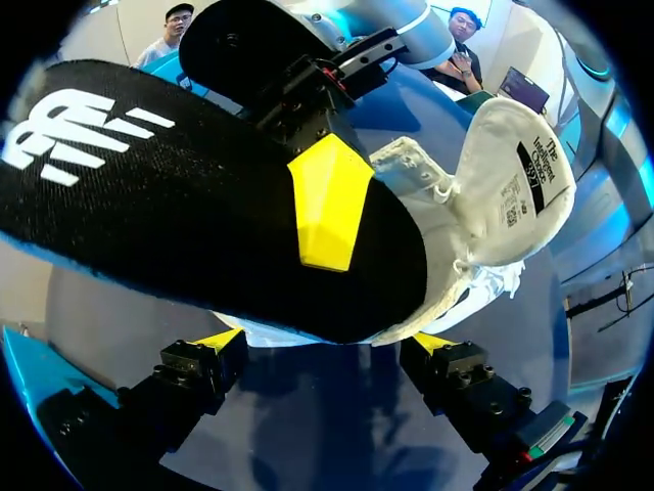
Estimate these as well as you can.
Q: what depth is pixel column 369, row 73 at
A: 84 millimetres
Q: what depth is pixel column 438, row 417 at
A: 134 millimetres
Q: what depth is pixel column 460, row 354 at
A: 64 millimetres
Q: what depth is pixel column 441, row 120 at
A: 335 millimetres
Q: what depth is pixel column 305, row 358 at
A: 159 millimetres
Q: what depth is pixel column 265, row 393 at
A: 144 millimetres
